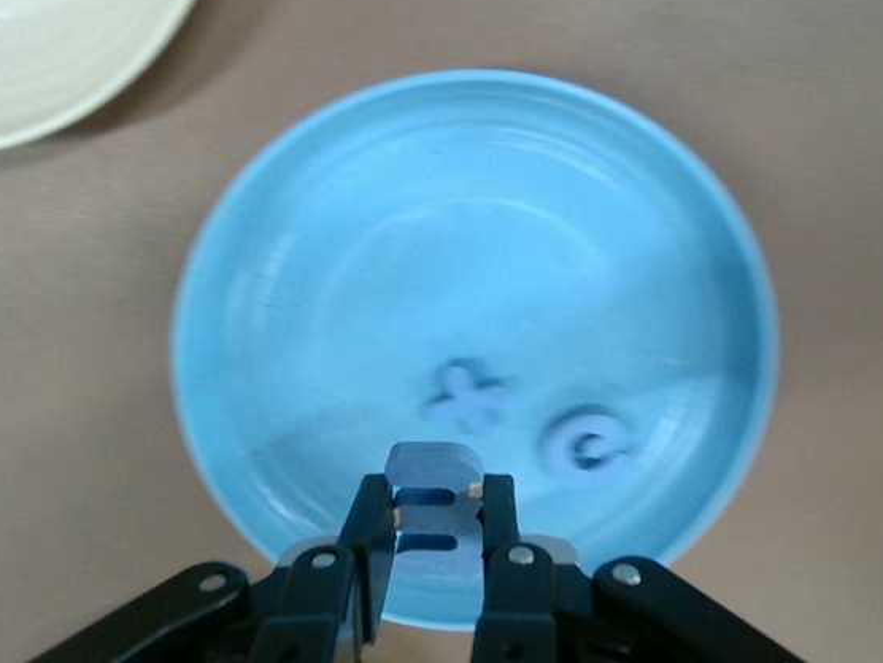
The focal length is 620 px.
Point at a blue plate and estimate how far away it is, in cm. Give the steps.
Pixel: (485, 261)
Opposite edges: (177, 306), (775, 327)
Apparent span = √((775 - 177)² + (327 - 306)²) = 598 px
Actual span ≈ 19.5 cm
Depth = focal length × actual span / apparent span = 620 × 19.5 / 598 = 20.2 cm
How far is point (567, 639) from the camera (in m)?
0.104
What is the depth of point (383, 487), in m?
0.148
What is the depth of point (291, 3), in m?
0.198
